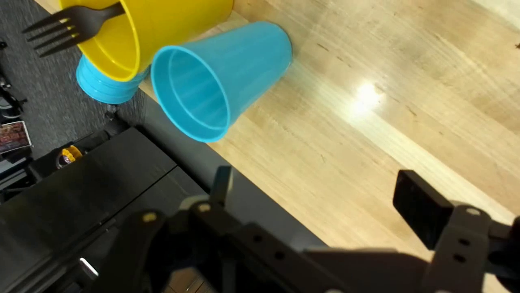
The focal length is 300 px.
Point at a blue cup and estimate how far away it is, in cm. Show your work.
Position in the image: (256, 68)
Endpoints: (213, 36), (236, 119)
Size in pixels = √((236 - 213)² + (119 - 36)²) = 86 px
True size ≈ 6.3 cm
Depth = focal length · true size / size in pixels = 300 · 6.3 / 86 = 22.0 cm
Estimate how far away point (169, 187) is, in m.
2.211
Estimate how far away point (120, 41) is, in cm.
25.9
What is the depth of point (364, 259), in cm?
9.1
